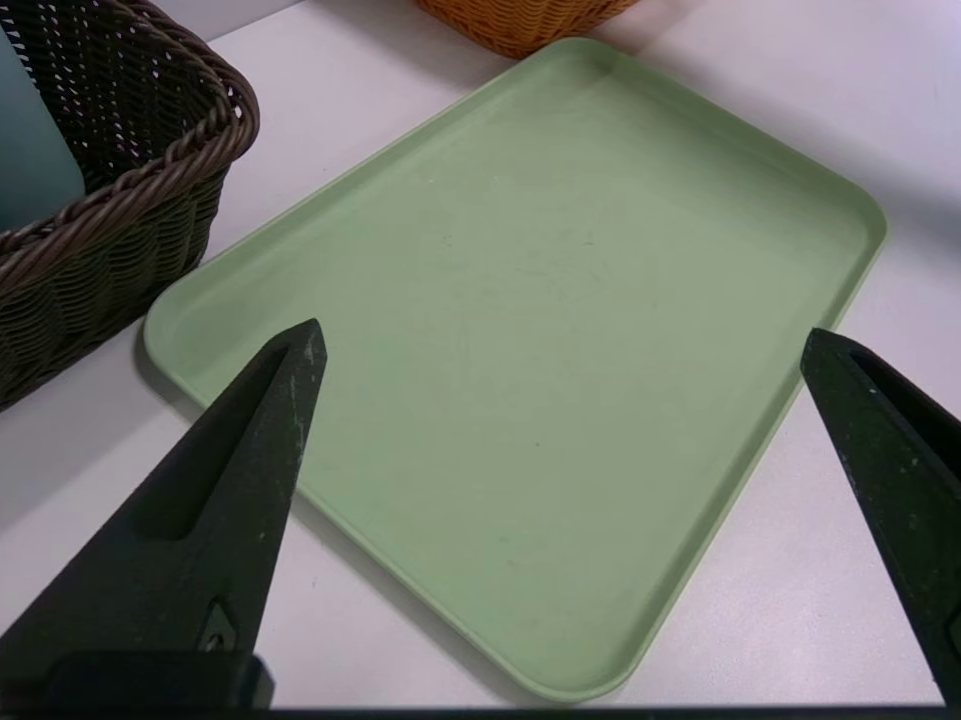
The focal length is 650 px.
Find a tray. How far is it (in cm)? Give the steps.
Pixel: (571, 268)
Opposite edges: (297, 205), (748, 470)
Apparent span = sqrt((748 - 297)^2 + (470 - 205)^2) = 523 px
Physical span ≈ 27.2 cm
Distance from the camera = focal length * physical span / apparent span = 650 * 27.2 / 523 = 33.8 cm
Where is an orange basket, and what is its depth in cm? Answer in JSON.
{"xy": [513, 26], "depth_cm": 44.8}
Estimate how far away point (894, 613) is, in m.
0.285
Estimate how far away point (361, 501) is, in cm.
27.7
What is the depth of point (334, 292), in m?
0.335
